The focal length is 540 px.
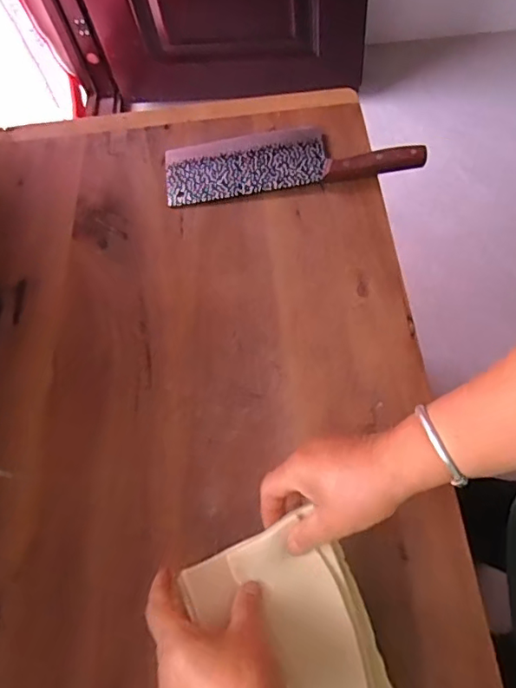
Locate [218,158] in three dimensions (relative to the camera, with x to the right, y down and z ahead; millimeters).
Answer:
(-47, -229, 645)

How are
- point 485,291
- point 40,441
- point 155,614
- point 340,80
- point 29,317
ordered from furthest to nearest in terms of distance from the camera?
point 340,80, point 485,291, point 29,317, point 40,441, point 155,614

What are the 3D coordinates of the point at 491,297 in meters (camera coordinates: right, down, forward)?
(0.606, -0.125, 1.362)

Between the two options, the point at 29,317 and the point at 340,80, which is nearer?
the point at 29,317

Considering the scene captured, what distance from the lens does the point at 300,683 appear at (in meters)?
0.409

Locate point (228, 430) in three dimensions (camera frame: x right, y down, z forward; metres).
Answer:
(-0.025, 0.075, 0.516)

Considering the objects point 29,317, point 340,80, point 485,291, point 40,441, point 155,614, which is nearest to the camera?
point 155,614

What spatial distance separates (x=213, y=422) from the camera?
0.522m

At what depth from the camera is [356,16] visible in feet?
4.807

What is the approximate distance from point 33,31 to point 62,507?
5.069 ft

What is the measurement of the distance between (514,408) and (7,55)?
1.615 meters

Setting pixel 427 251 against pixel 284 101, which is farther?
pixel 427 251

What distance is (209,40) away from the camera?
1.451m

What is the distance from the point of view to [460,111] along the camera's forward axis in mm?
1527

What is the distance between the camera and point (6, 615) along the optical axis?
0.483m

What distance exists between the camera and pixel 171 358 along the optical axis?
21.74 inches

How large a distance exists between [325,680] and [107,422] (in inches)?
10.79

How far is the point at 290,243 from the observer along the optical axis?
0.592m

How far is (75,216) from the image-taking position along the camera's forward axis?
0.632 metres

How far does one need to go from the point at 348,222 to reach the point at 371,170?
0.076 metres

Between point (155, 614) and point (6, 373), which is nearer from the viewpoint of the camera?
point (155, 614)

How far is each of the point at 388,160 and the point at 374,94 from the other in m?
1.177

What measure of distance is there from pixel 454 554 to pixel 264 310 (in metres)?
0.275
